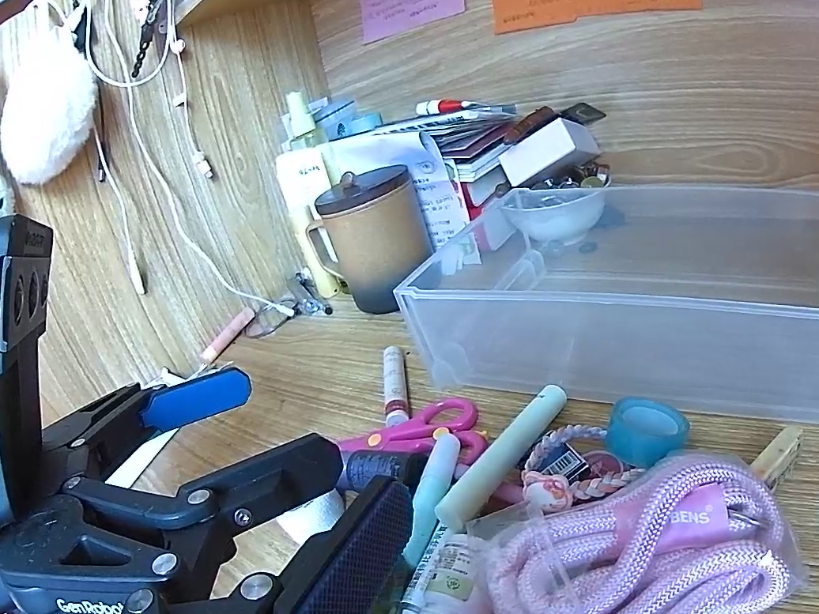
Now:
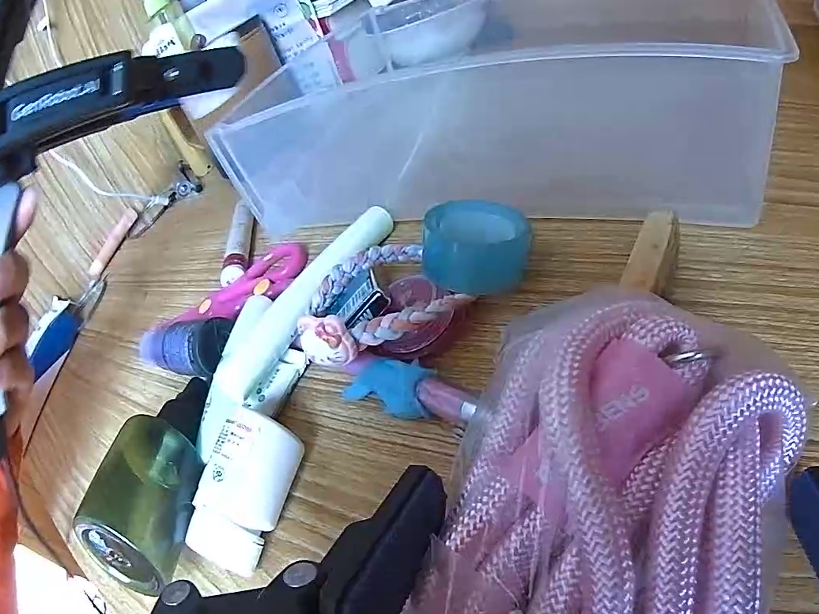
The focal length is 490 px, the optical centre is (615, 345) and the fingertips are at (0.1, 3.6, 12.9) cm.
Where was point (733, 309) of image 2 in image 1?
out of view
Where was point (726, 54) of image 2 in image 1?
out of view
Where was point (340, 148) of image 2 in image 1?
[509, 332]
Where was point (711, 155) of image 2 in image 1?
[815, 380]
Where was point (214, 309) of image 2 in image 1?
[387, 443]
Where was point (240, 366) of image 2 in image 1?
[460, 502]
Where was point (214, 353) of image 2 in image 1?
[414, 484]
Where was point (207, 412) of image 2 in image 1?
[416, 531]
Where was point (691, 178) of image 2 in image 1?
[795, 393]
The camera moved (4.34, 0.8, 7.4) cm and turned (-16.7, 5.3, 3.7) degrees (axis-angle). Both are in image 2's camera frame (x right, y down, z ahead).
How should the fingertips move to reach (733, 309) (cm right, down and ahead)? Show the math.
Match in image 1: out of view, so can't triangulate
Estimated depth ≈ 15.6 cm
Right of the camera = (x - centre x) × depth / focal length = (733 - 615) × 15.6 / 490 = 3.8 cm
Down from the camera = (y - centre y) × depth / focal length = (309 - 345) × 15.6 / 490 = -1.1 cm
From the fingertips = (right, down, depth) - fingertips = (3.8, -1.1, 15.6) - (0.1, 3.6, 12.9) = (3.7, -4.7, 2.7) cm
Between the fingers? no
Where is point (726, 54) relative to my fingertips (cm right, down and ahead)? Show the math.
Match in image 1: out of view, so can't triangulate
Estimated depth ≈ 11.9 cm
Right of the camera ≈ 3.2 cm
Down from the camera ≈ -8.3 cm
From the fingertips = (right, down, depth) - fingertips = (3.2, -8.3, 11.9) - (0.1, 3.6, 12.9) = (3.1, -11.9, -1.0) cm
Between the fingers? no
